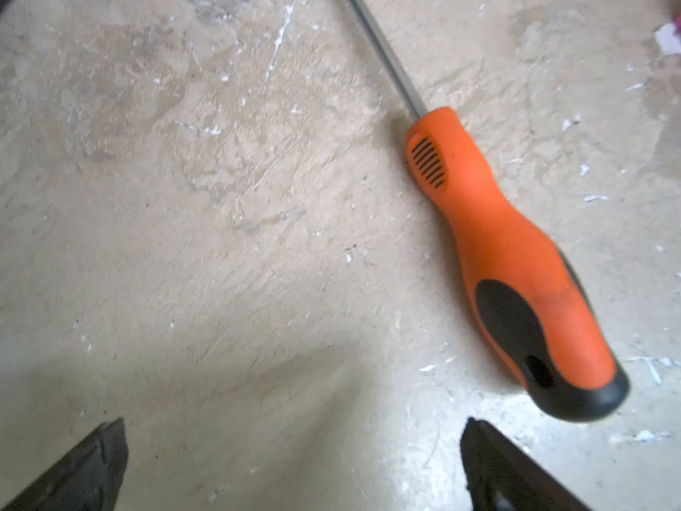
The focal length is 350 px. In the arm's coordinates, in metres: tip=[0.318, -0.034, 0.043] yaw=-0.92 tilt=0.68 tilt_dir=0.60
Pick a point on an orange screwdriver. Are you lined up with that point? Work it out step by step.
Orange screwdriver: pixel (530, 306)
Where the gripper would land if lowered vertically: (294, 412)
Gap right in the picture ~ 0.071 m
Gap up in the picture ~ 0.034 m
Picture right, in the arm's axes = (cos(yaw), sin(yaw)) = (cos(-0.92), sin(-0.92)) = (0.606, -0.796)
Picture up, in the arm's axes = (-sin(yaw), cos(yaw)) = (0.796, 0.606)
Move = gap right * picture right + gap up * picture up = 0.071 * (0.606, -0.796) + 0.034 * (0.796, 0.606) = (0.070, -0.036) m
Goal = tip + move = (0.318, -0.034) + (0.070, -0.036) = (0.388, -0.070) m
Length of the move = sqrt(0.070**2 + (-0.036)**2) = 0.079 m
Lined up (within 0.02 m)? 0.079 >= 0.02, so no
